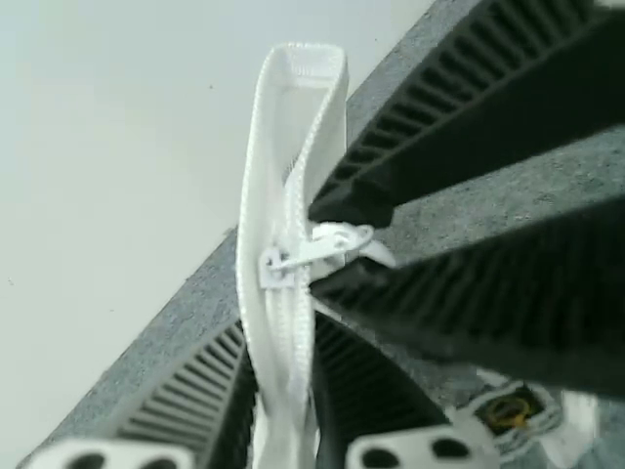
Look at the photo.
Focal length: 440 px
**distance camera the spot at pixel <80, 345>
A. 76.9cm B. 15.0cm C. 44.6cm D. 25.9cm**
C

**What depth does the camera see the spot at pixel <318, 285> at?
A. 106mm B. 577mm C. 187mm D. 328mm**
A

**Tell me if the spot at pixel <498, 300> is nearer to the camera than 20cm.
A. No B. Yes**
B

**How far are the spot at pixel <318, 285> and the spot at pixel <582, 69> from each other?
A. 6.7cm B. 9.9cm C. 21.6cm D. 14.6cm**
A

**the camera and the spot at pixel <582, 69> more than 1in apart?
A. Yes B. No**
A

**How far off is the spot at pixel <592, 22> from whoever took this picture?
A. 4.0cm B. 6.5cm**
B

